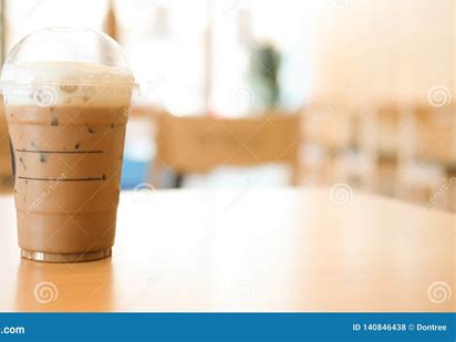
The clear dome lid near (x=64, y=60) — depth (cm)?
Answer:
72.8 cm
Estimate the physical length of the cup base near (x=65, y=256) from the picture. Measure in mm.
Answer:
63 mm
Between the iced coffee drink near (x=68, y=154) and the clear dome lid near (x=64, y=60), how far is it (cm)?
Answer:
6.6 cm
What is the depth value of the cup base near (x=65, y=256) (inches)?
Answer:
28.7 in
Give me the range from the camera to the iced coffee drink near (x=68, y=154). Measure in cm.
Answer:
72.1 cm
